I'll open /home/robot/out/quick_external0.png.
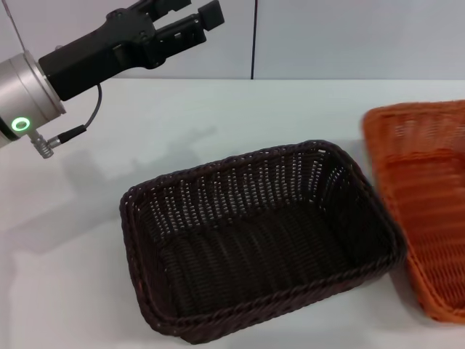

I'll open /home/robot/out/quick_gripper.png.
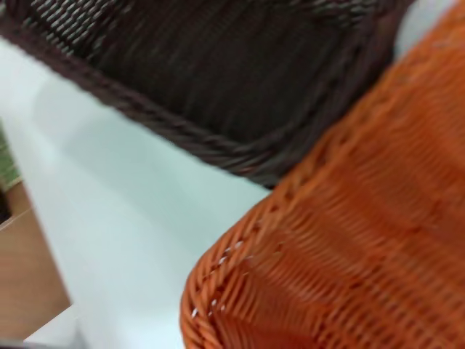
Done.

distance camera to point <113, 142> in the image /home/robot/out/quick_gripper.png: 44 centimetres
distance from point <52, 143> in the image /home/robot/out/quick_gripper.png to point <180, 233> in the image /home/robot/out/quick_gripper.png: 19 centimetres
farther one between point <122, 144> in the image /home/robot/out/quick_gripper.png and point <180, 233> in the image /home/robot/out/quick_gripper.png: Point <122, 144> in the image /home/robot/out/quick_gripper.png
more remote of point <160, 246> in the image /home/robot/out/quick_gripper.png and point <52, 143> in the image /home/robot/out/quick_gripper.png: Point <52, 143> in the image /home/robot/out/quick_gripper.png
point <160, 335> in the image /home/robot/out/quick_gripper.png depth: 35 centimetres
